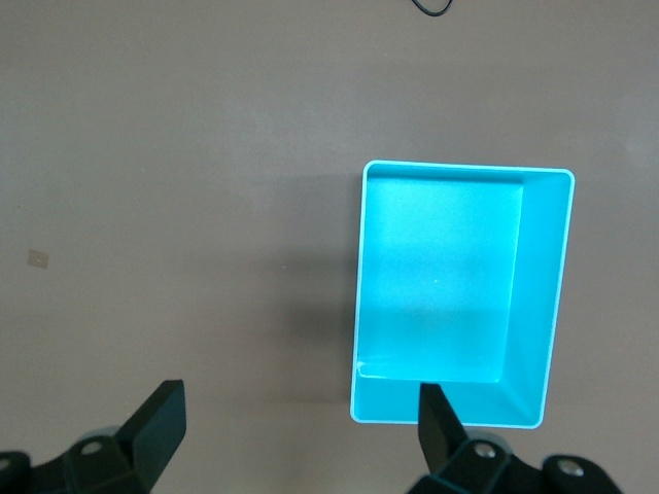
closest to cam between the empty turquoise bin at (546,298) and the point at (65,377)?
empty turquoise bin at (546,298)
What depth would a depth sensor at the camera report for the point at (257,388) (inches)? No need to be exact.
23
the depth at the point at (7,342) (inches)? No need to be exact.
23
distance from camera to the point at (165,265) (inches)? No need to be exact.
22
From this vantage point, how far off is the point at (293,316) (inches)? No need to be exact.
23
